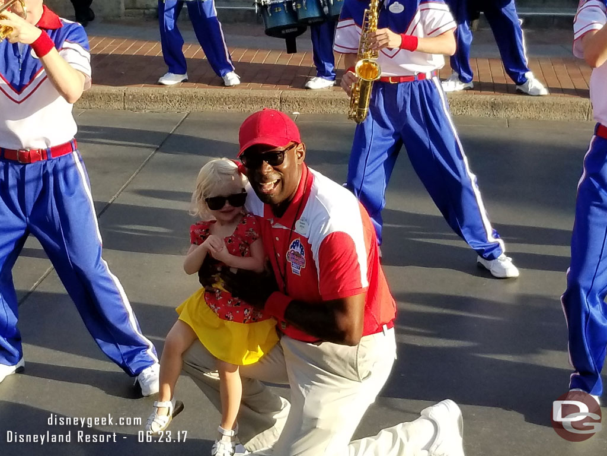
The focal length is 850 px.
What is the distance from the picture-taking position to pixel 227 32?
11.0 metres

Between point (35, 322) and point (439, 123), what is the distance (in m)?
2.47

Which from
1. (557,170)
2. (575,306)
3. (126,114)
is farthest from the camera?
(126,114)

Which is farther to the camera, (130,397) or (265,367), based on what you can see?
(130,397)

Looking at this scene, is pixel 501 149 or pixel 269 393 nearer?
pixel 269 393

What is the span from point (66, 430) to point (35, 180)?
1.09 metres

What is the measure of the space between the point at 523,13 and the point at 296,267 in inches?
369

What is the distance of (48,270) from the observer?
5164 millimetres

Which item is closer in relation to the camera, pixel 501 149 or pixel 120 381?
pixel 120 381

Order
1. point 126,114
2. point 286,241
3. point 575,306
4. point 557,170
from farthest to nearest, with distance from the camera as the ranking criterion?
point 126,114 > point 557,170 > point 575,306 > point 286,241

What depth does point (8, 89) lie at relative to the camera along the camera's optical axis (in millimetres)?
3461

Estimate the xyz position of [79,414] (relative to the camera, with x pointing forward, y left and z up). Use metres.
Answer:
(3.78, 1.00, -0.83)

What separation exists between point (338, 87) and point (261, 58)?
1.50 metres

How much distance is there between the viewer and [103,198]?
623 centimetres

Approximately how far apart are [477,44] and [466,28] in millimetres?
2278

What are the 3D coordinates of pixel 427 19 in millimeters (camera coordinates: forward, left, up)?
(4578, -671, 1123)

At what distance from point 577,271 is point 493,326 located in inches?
42.3

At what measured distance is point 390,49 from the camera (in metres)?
4.64

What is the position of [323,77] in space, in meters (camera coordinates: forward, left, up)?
(8.48, -0.20, 1.51)

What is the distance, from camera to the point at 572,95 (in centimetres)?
809

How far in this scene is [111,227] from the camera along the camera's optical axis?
5.77 meters

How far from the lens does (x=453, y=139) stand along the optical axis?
4809 mm

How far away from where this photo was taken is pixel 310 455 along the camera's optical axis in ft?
9.64
